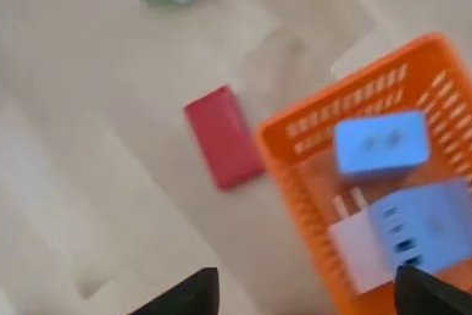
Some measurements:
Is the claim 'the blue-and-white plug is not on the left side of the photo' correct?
yes
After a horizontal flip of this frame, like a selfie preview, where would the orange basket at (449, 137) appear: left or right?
left
